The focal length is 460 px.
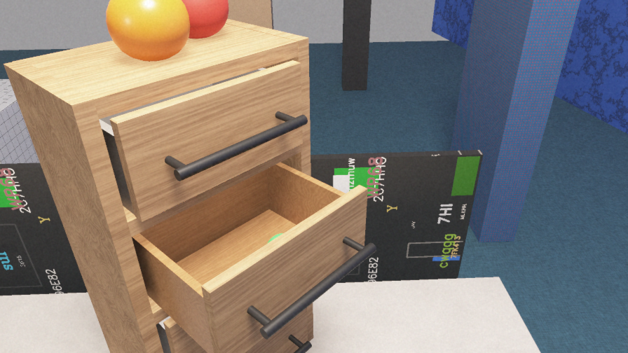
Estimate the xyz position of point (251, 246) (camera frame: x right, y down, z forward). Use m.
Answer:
(-0.077, 0.087, 0.567)

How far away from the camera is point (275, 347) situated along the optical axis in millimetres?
661

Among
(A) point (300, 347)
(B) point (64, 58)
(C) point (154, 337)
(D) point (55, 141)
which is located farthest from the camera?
(A) point (300, 347)

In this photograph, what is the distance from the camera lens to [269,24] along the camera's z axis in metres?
2.084

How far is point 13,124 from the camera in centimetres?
174.7

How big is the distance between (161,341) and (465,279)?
0.577 metres

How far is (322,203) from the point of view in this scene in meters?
0.547

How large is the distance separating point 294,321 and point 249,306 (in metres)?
0.281

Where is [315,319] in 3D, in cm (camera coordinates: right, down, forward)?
(0.3, 25.0, 79.6)

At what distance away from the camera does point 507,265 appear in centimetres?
187.8

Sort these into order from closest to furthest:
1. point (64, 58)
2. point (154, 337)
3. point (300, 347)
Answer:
point (64, 58) → point (154, 337) → point (300, 347)

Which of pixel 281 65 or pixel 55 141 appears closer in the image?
pixel 55 141

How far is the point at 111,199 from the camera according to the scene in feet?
1.303

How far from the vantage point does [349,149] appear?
2.759 m

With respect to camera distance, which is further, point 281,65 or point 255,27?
point 255,27

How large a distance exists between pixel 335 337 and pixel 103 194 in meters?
0.500

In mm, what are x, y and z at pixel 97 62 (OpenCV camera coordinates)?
(-207, -109, 437)

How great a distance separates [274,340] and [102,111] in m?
0.421

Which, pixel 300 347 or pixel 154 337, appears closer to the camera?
pixel 154 337

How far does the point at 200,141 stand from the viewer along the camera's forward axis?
0.432 metres

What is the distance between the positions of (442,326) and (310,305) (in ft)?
0.784

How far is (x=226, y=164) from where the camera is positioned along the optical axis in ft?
1.531

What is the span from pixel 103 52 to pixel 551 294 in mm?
1786
